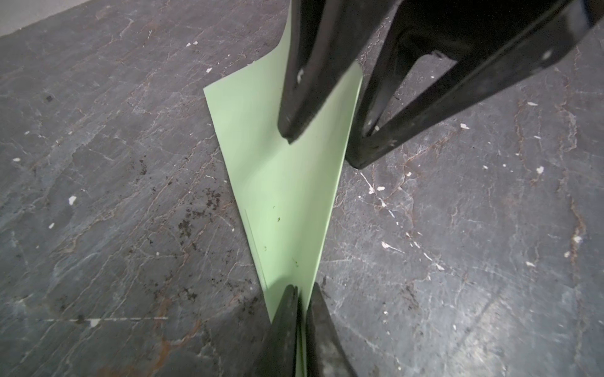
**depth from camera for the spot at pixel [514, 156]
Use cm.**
Roughly 13.5 cm

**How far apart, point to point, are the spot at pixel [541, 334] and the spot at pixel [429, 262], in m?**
Roughly 0.048 m

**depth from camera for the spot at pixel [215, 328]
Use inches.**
Roughly 3.8 in

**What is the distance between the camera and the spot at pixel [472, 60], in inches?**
Roughly 2.7 in

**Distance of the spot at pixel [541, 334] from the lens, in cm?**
Roughly 9.1 cm

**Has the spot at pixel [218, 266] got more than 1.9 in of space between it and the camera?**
Yes

